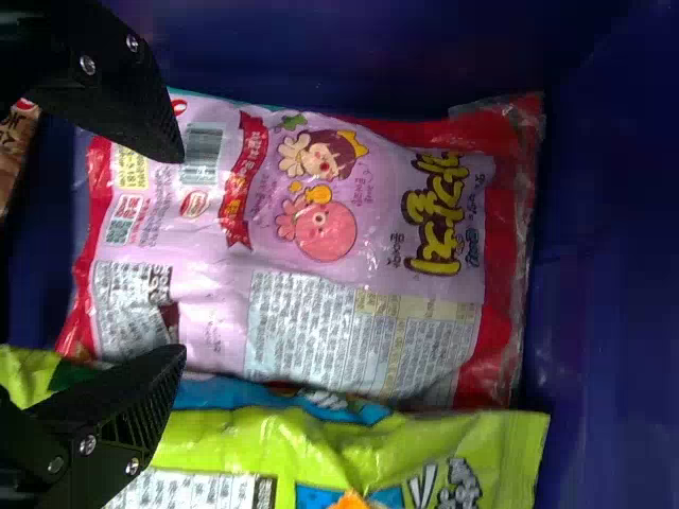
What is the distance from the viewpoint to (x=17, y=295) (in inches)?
9.49

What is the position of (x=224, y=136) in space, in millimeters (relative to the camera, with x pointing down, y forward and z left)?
(-52, 188, 54)

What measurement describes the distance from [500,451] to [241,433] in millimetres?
102

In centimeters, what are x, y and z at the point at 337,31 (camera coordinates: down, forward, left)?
(-9.7, 18.2, 0.3)

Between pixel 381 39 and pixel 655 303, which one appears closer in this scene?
pixel 655 303

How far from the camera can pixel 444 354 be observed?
0.620 ft

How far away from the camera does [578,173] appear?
0.18 meters

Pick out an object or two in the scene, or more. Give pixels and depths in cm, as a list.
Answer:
- barcode (205, 155): 18.7 cm
- pink bag (362, 266): 18.0 cm

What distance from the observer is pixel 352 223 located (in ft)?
0.59

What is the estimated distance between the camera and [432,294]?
18.4 cm

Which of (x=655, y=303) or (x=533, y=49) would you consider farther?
(x=533, y=49)

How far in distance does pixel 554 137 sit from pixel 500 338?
0.334 feet

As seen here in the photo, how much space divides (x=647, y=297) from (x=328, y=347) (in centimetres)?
11.8

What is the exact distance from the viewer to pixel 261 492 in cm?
16.1

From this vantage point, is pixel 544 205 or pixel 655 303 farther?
pixel 544 205

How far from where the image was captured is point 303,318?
179 mm

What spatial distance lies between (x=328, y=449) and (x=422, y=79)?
0.18m

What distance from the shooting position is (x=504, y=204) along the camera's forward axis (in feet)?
0.65
